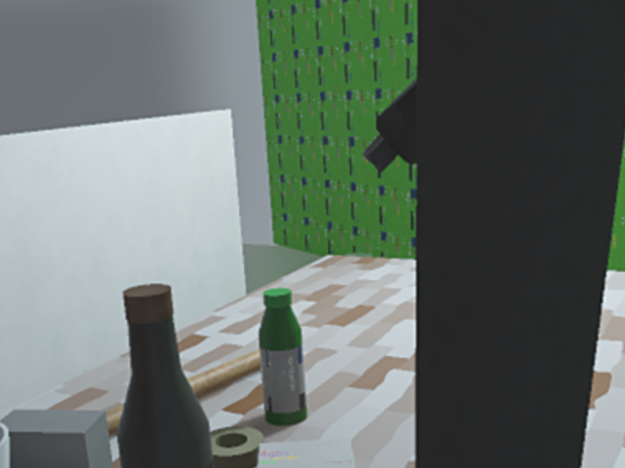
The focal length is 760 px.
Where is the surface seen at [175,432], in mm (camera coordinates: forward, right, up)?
(453, -84, -121)

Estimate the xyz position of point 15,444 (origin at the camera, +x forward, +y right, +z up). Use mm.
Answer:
(640, -260, -184)

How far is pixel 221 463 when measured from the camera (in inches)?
27.14

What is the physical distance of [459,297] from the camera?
238mm

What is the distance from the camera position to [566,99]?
0.680 feet

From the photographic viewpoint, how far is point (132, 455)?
453 millimetres

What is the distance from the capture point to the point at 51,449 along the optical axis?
63.6 cm

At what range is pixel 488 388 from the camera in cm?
24.4

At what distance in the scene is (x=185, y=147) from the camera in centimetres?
150.6

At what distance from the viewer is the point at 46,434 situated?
63.3 centimetres

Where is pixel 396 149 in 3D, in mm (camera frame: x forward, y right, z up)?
(640, 69, 70)

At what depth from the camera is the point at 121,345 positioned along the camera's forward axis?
4.451ft
